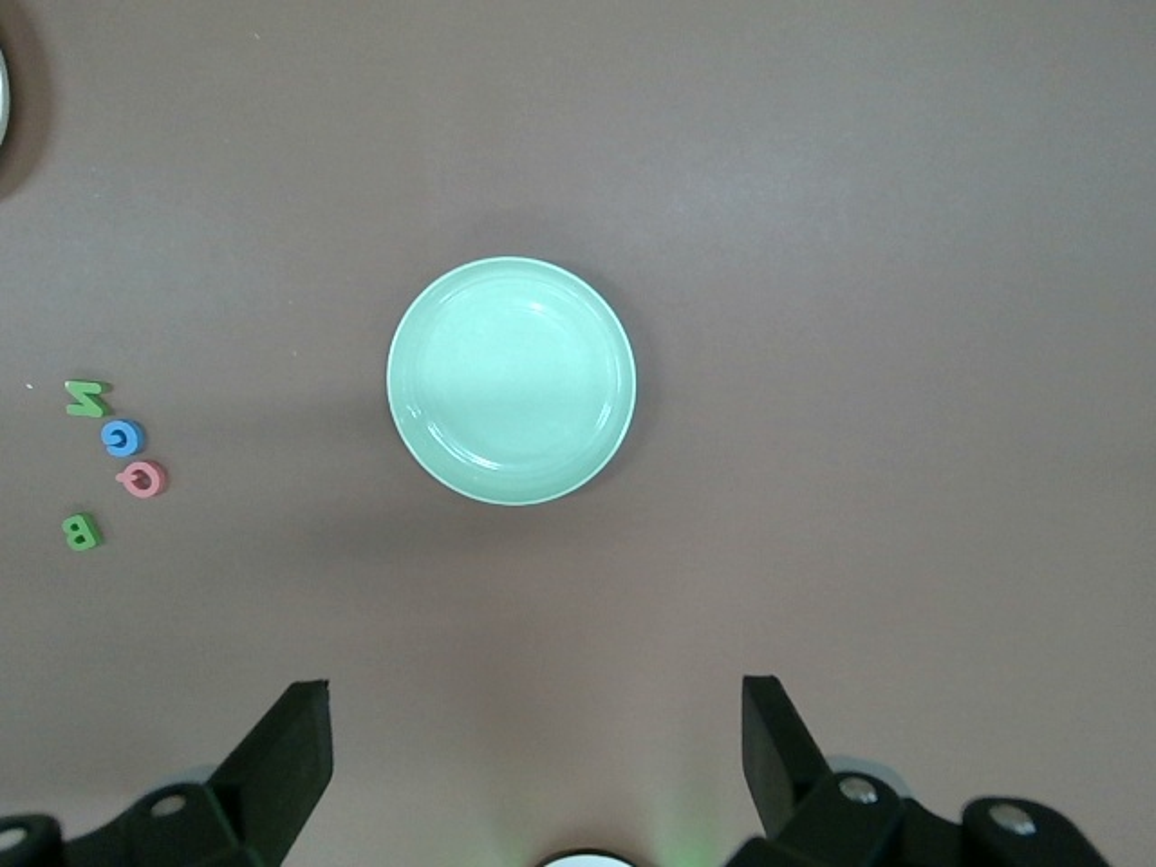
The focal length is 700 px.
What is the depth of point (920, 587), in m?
0.600
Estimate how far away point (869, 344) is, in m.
0.559
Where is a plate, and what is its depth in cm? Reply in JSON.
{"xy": [512, 360], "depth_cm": 57.1}
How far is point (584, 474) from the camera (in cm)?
57.2
